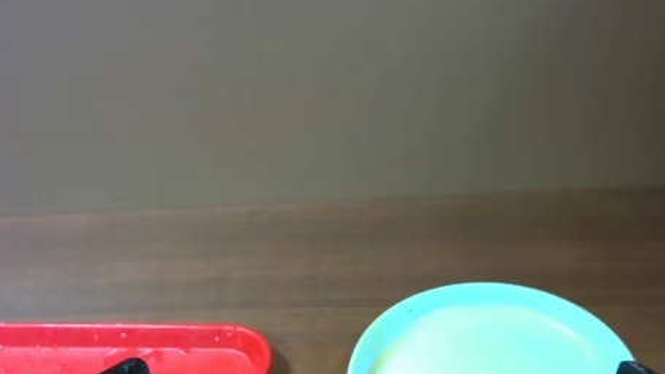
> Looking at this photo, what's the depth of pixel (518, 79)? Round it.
about 55 centimeters
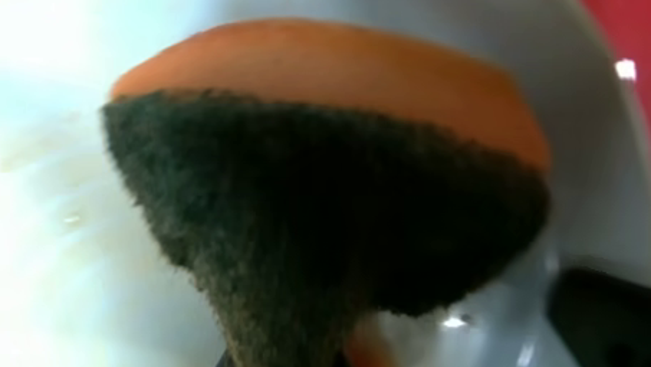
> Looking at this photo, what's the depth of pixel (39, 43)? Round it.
about 7 centimeters
